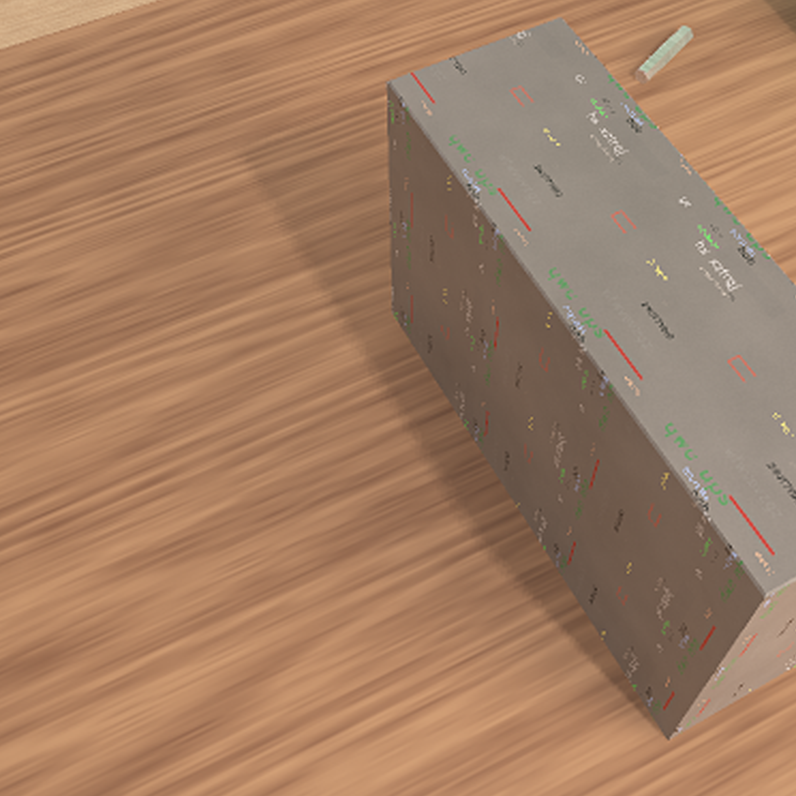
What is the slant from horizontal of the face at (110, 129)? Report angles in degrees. 0
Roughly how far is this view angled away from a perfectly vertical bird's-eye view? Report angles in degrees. 31
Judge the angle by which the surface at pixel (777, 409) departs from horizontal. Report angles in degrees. 0
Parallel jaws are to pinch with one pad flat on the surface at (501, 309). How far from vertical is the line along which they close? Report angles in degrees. 90
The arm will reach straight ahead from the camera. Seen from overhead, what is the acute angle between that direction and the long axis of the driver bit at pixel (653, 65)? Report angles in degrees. 41
